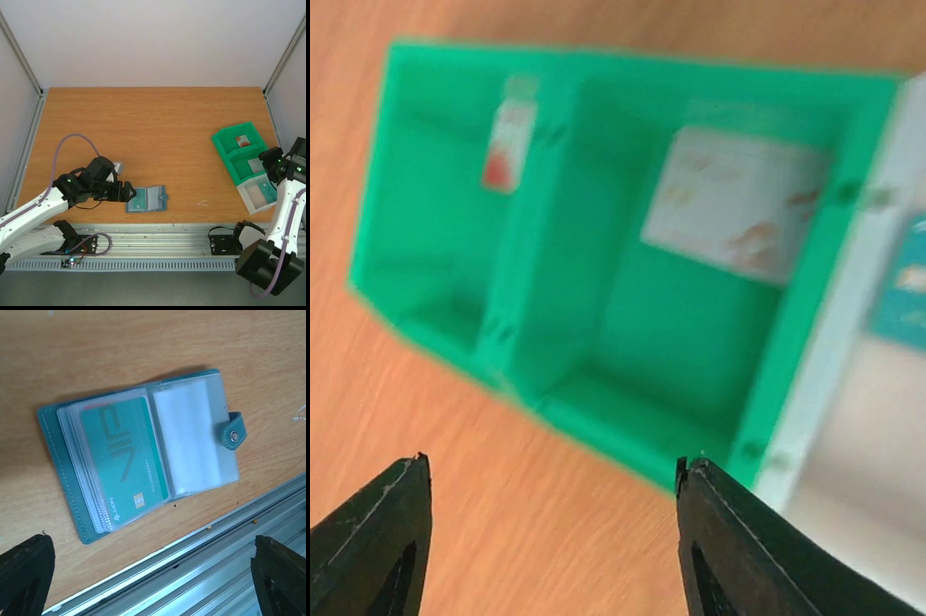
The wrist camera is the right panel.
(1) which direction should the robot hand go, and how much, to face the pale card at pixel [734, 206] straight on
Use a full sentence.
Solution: The in-plane displacement between the gripper axis and the pale card at pixel [734, 206] amounts to 85 mm right and 10 mm up.
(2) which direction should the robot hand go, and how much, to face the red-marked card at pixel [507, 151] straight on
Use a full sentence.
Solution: The in-plane displacement between the gripper axis and the red-marked card at pixel [507, 151] amounts to 31 mm left and 19 mm up.
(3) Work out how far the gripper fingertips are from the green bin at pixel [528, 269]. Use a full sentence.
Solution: Distance from the claw tips to the green bin at pixel [528, 269] is estimated at 134 mm.
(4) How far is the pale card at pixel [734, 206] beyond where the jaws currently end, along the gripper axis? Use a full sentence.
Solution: In the gripper's forward direction, the gap from the tips to the pale card at pixel [734, 206] measures 166 mm.
